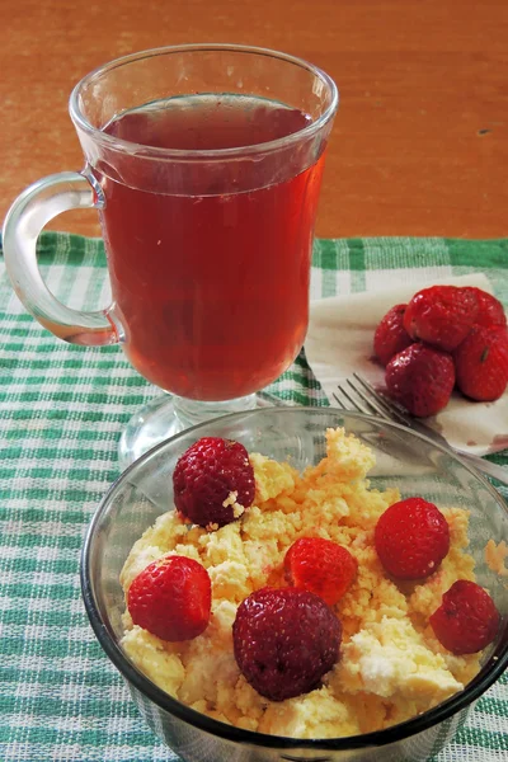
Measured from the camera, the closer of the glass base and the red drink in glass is the red drink in glass.
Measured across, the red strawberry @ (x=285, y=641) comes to 2.7 cm.
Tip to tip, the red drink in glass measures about 9.2 cm.
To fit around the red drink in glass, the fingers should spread 6.2 cm.
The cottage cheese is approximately 9.7 cm in width.
